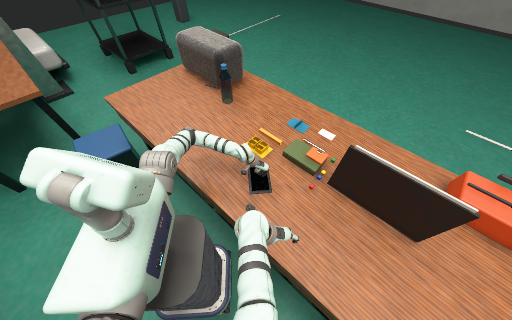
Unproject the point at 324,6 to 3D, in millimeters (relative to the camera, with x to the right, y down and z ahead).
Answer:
(1935, -4336, 5491)

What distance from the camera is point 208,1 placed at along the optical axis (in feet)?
18.293

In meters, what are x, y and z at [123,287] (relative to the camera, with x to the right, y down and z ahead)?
(-0.282, 0.271, 0.413)

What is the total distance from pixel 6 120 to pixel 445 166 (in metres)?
5.262

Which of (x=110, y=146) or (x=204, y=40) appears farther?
(x=110, y=146)

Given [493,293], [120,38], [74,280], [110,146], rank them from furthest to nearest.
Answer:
1. [120,38]
2. [110,146]
3. [493,293]
4. [74,280]

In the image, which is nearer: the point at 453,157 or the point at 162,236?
the point at 162,236

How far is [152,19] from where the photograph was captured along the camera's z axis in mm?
4642

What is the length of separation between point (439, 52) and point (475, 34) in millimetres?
1682

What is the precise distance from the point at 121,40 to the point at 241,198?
4.029m

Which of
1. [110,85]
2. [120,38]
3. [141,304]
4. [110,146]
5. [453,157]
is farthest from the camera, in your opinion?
[120,38]

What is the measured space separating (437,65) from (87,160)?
5.088 meters

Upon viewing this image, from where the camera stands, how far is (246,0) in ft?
18.702

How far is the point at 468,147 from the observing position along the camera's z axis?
231.2 centimetres

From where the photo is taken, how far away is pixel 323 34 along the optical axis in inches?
168.62

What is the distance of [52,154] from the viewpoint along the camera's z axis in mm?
323

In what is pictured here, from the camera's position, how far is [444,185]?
1.076 meters

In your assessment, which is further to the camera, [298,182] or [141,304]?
[298,182]

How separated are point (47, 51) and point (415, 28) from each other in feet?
23.166

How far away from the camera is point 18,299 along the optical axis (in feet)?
4.458

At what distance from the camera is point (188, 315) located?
1.132 m

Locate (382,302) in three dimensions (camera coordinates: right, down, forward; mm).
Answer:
(489, 550, 751)

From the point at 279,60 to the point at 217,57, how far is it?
2.514 m
